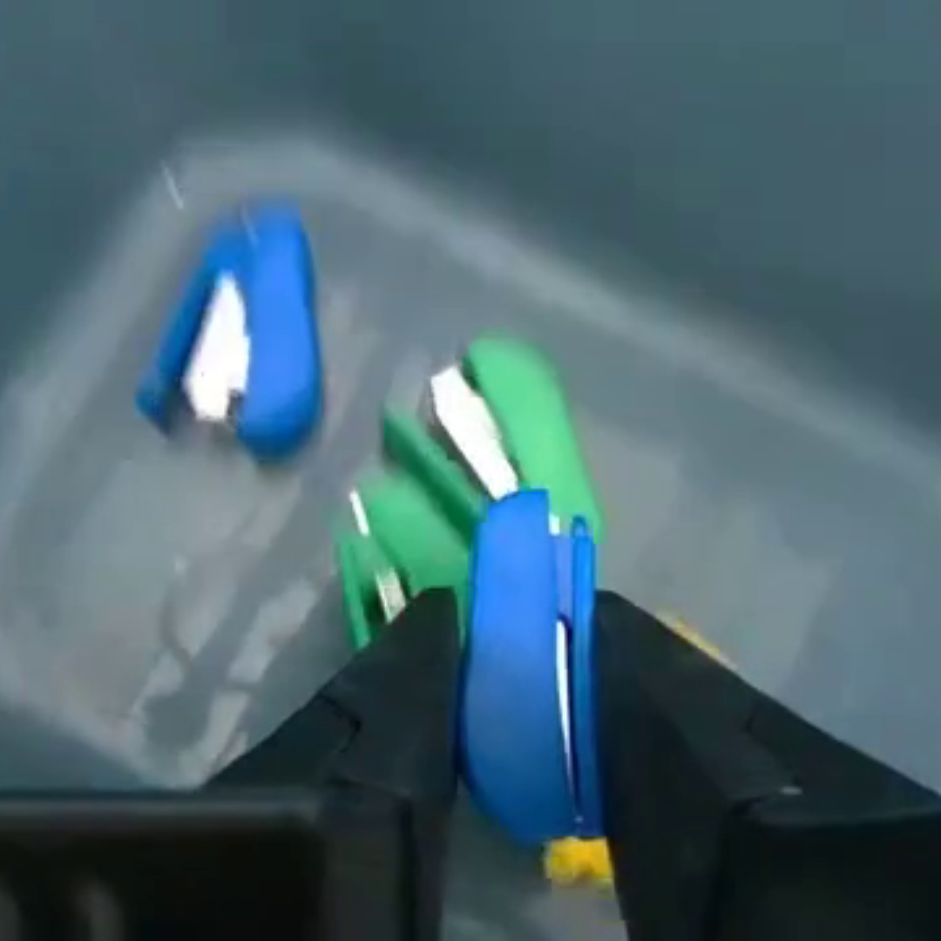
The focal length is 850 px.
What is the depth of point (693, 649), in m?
0.09
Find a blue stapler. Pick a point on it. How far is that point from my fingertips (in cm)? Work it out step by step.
Where the fingertips would meet: pixel (512, 627), depth: about 11.0 cm
Blue stapler: pixel (236, 362), depth: about 13.2 cm
Ahead = object depth - fingertip depth = 13.2 - 11.0 = 2.2 cm
Right of the fingertips: about -4.1 cm
Down from the fingertips: about -3.7 cm
Straight-line distance = sqrt(ahead^2 + right^2 + down^2) = sqrt(2.2^2 + (-4.1)^2 + (-3.7)^2) = 5.9 cm
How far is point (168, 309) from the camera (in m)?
0.14
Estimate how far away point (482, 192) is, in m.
0.15
